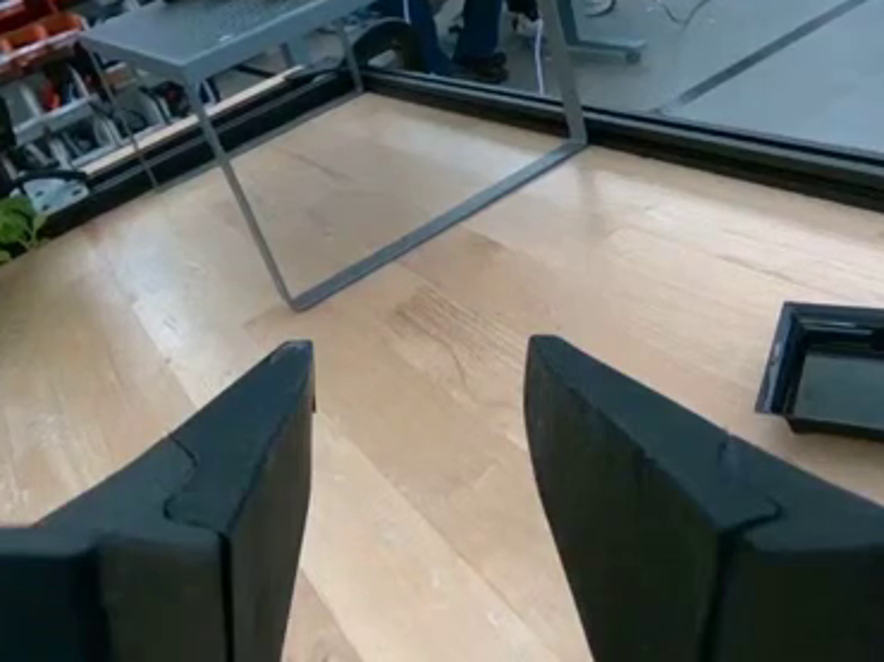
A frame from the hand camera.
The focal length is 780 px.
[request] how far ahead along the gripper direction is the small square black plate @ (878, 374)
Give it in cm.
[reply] 13.8 centimetres along the approach axis.
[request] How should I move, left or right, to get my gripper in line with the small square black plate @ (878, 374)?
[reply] Should be right.
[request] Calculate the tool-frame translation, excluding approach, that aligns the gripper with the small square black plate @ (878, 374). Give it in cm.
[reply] Move 17.7 centimetres right and 8.3 centimetres down.
